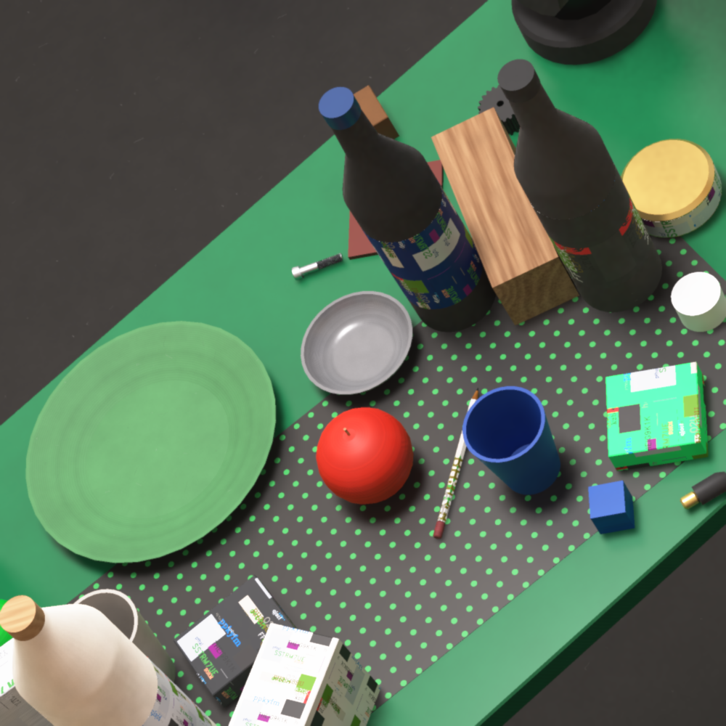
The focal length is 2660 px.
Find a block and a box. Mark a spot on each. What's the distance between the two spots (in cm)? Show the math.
Block: at (611, 507), depth: about 216.3 cm
Box: at (656, 417), depth: about 219.3 cm
Gap in the image plane: about 8.4 cm
Depth gap = 219.3 - 216.3 = 3.0 cm
Distance = sqrt(gap in the image plane^2 + depth gap^2) = sqrt(8.4^2 + 3.0^2) = 8.9 cm
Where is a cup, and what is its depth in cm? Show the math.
Position in the image: (512, 438)
Edges: (477, 400), (558, 474)
Size in the image = sqrt((558 - 477)^2 + (474 - 400)^2) = 110 px
True size: about 9.4 cm
Distance = focal length * true size / size in the image = 2660 * 9.4 / 110 = 227.3 cm
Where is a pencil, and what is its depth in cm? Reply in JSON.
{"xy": [451, 481], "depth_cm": 225.6}
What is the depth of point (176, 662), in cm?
227.2
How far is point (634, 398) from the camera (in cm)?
221.0
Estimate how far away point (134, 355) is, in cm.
243.7
